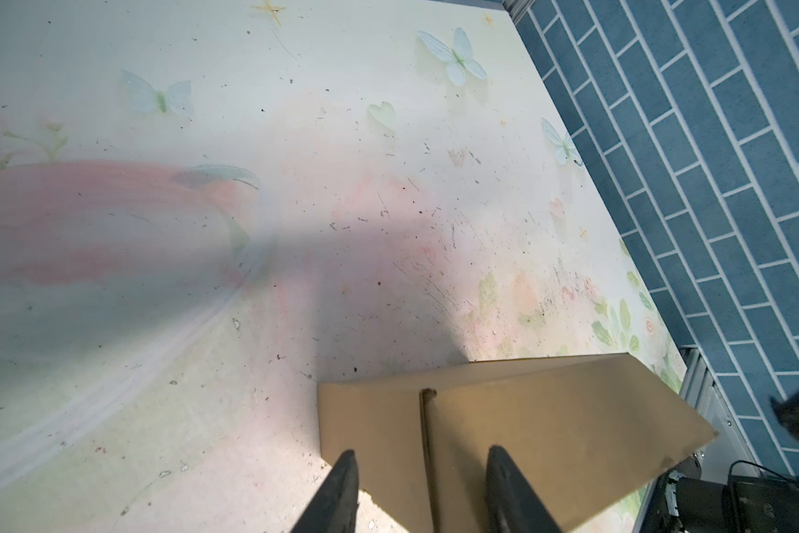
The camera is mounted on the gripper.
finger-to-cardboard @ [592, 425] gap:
8.4 cm
